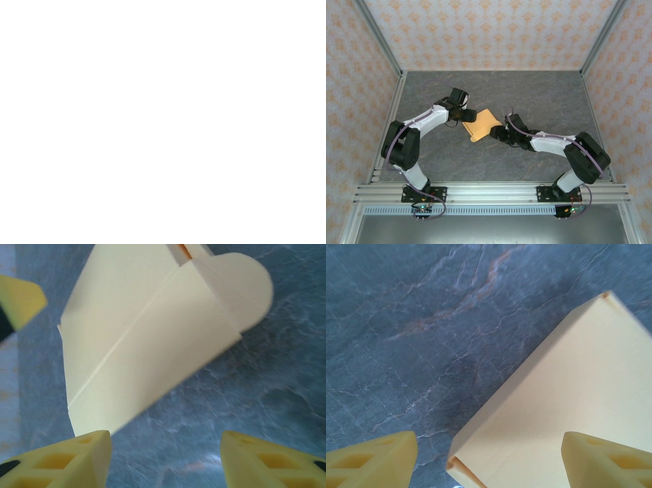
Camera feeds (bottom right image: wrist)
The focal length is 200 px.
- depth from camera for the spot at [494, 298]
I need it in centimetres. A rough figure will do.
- about 16 centimetres
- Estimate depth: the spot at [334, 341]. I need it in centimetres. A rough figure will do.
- about 15 centimetres
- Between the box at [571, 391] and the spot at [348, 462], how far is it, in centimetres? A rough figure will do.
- about 12 centimetres
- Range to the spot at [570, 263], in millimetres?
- about 174 millimetres
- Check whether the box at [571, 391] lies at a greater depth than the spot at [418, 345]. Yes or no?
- no
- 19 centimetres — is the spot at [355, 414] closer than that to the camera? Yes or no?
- yes
